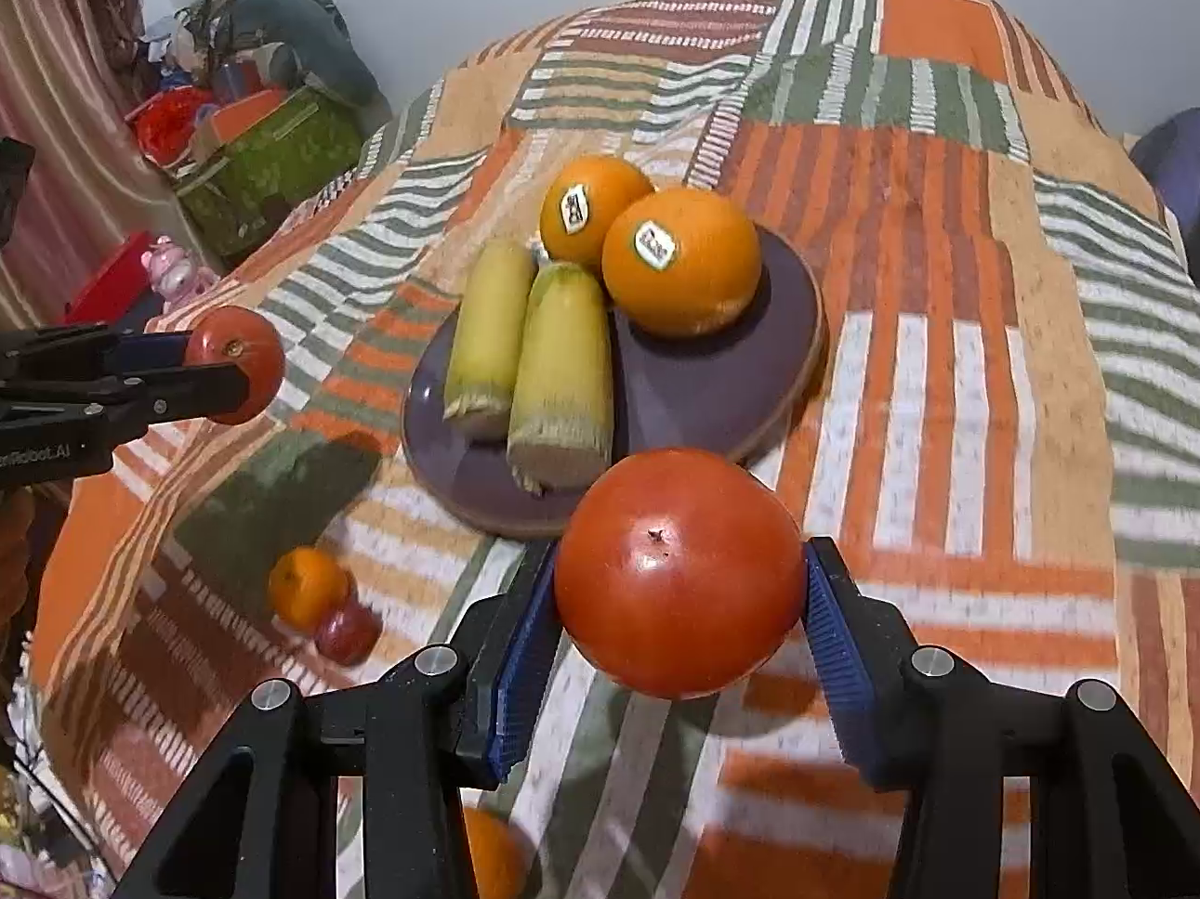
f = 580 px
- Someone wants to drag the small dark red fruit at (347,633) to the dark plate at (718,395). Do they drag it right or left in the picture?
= right
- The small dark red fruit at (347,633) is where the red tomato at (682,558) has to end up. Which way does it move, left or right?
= left
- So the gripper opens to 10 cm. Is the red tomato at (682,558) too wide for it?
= no
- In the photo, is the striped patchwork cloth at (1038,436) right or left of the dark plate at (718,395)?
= right
